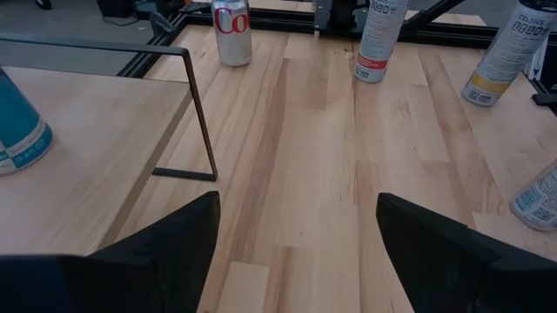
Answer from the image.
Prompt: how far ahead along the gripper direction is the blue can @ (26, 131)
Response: 8.4 centimeters

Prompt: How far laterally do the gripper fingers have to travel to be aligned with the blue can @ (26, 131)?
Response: 17.9 centimeters to the left

